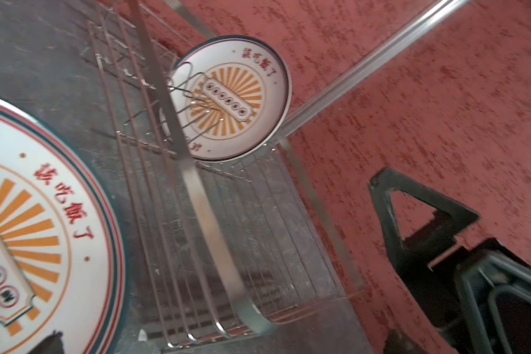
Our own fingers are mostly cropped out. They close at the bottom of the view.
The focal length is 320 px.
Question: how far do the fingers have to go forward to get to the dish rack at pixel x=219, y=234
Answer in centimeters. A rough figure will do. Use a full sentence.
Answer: Measured along the approach axis, the fingertips are short of the dish rack at pixel x=219, y=234 by 11 centimeters.

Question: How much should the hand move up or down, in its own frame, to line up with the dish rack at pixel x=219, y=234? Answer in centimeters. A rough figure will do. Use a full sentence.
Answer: The gripper's vertical error to the dish rack at pixel x=219, y=234, expressed in its own frame, is 4 centimeters down.

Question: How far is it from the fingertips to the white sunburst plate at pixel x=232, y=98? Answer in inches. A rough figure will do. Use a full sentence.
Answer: Distance from the claw tips to the white sunburst plate at pixel x=232, y=98 is estimated at 14 inches.

